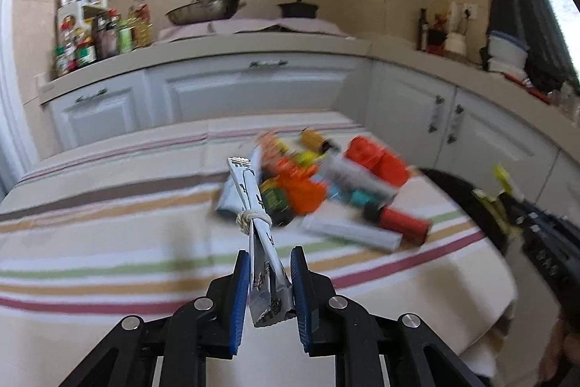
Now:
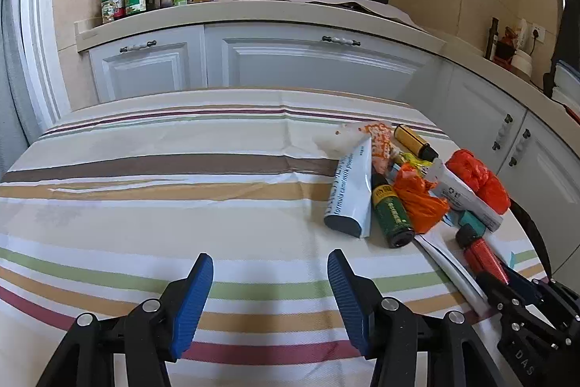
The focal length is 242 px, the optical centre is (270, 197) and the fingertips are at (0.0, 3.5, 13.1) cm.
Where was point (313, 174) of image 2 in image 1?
[216, 183]
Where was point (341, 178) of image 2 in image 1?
[228, 183]
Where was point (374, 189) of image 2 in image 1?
[260, 184]
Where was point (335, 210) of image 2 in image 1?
[219, 206]
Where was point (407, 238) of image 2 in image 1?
[287, 217]
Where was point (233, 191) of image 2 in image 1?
[159, 204]
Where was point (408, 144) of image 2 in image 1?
[310, 144]
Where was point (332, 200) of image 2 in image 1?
[219, 199]
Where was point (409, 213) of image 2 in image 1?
[291, 198]
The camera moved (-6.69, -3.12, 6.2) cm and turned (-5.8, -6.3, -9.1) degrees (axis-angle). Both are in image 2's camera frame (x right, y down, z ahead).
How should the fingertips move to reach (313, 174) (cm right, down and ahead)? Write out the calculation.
Match in image 1: (216, 183)
Lens distortion: small
With the camera's turn undone = (216, 183) rotated by (5.8, 6.3, 9.1) degrees = (248, 152)
Shift in x = 248 - 313 = -65 px
Pixels from centre = 248 - 270 = -22 px
Depth = (focal length * move right - pixels from centre * move ahead) / shift = (242 * (-6.69) - (-22) * 6.2) / (-65) = (-1618.98 - (-136.4)) / (-65) = -1482.58 / (-65) = 22.8 cm
Right of the camera = (x - centre x) * depth / focal length = (313 - 270) * 22.8 / 242 = 4.1 cm
Down from the camera = (y - centre y) * depth / focal length = (174 - 197) * 22.8 / 242 = -2.2 cm
From the fingertips = (right, down, depth) - fingertips = (4.1, -2.2, 22.8) - (0.0, 3.5, 13.1) = (4.1, -5.7, 9.7) cm
Between the fingers? no
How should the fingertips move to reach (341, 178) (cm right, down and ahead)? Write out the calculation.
Match in image 1: (228, 183)
Lens distortion: small
With the camera's turn undone = (228, 183) rotated by (5.8, 6.3, 9.1) degrees = (259, 154)
Shift in x = 259 - 341 = -82 px
Pixels from centre = 259 - 270 = -11 px
Depth = (focal length * move right - pixels from centre * move ahead) / shift = (242 * (-6.69) - (-11) * 6.2) / (-82) = (-1618.98 - (-68.2)) / (-82) = -1550.78 / (-82) = 18.9 cm
Right of the camera ≈ 5.8 cm
Down from the camera ≈ -1.5 cm
From the fingertips = (right, down, depth) - fingertips = (5.8, -1.5, 18.9) - (0.0, 3.5, 13.1) = (5.8, -5.0, 5.8) cm
Between the fingers? no
